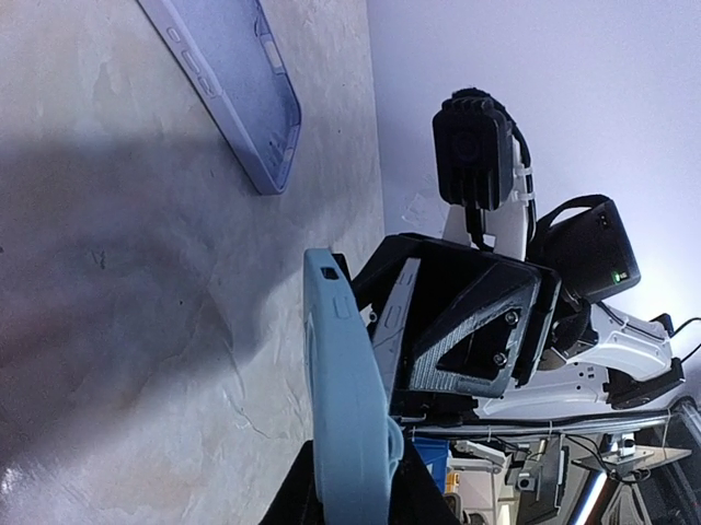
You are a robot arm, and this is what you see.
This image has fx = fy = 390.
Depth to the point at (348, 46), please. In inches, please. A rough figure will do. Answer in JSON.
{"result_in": 17}

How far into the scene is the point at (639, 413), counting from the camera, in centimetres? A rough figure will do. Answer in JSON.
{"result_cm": 70}

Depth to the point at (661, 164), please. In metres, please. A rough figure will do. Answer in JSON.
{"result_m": 0.56}

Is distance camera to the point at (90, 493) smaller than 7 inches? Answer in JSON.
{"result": true}

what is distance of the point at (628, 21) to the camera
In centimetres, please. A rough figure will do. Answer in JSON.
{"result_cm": 49}

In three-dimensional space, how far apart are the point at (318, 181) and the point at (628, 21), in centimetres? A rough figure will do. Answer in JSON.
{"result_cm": 69}

